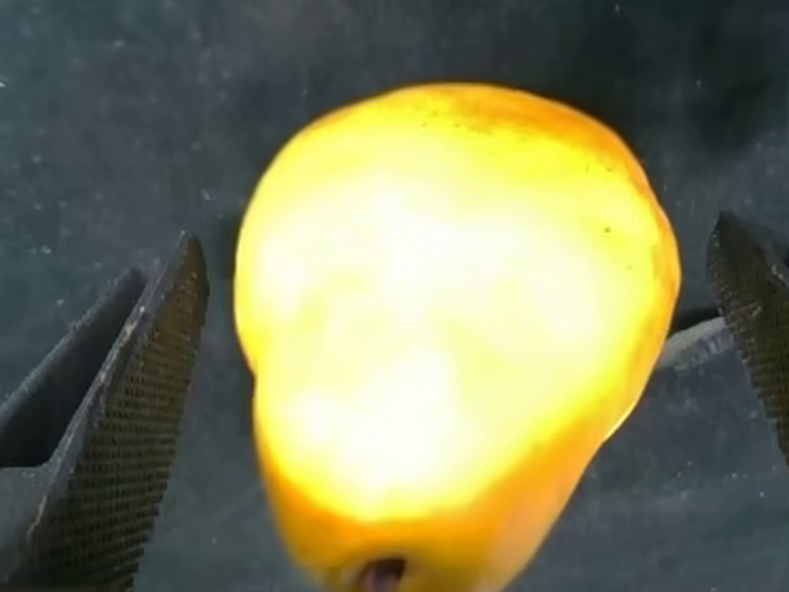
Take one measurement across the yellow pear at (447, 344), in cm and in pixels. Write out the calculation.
Actual span ≈ 5.6 cm
Edge pixels: (248, 207), (598, 448)
Span in the image = √((598 - 248)² + (448 - 207)²) = 425 px
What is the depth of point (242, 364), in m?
0.15
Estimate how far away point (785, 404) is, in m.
0.10
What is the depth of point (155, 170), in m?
0.13
